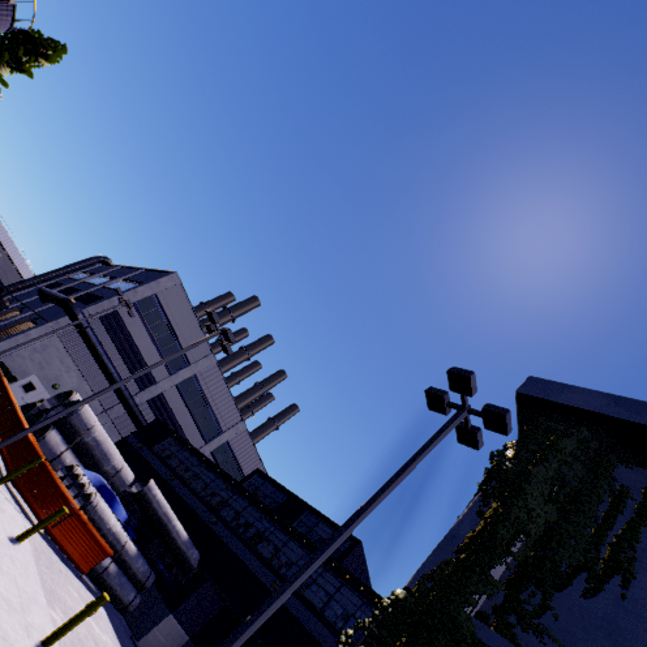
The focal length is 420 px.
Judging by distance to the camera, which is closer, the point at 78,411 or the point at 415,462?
the point at 415,462

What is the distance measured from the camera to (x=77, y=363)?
33.5 meters

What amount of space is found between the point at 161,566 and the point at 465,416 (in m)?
18.4

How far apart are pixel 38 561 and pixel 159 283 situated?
26912mm

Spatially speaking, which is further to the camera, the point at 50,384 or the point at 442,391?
the point at 50,384

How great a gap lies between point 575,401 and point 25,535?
13912 millimetres

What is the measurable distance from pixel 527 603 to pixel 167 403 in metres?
36.6

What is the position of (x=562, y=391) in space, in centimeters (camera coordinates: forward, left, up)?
(887, -539, -156)

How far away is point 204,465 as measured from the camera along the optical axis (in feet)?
89.6

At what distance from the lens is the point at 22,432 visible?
54.7 feet

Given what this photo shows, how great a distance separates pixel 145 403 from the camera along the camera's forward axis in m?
37.0

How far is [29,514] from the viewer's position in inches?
594

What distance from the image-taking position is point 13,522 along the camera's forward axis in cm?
1180

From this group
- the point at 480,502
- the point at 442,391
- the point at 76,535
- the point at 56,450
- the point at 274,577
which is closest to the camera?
the point at 480,502

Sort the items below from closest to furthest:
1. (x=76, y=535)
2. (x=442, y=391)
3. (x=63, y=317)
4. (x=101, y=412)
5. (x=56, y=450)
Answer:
(x=442, y=391)
(x=76, y=535)
(x=56, y=450)
(x=63, y=317)
(x=101, y=412)

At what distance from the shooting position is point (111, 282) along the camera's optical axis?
41.7m

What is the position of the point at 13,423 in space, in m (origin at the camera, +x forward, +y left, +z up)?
(18.95, 13.39, -4.46)

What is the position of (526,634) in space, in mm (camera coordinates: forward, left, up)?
(5764, -3110, -4771)

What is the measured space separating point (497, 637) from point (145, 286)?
35539 mm

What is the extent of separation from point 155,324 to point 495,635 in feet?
118

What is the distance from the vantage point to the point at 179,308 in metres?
38.0

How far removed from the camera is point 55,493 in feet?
51.5

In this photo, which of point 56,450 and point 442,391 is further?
point 56,450
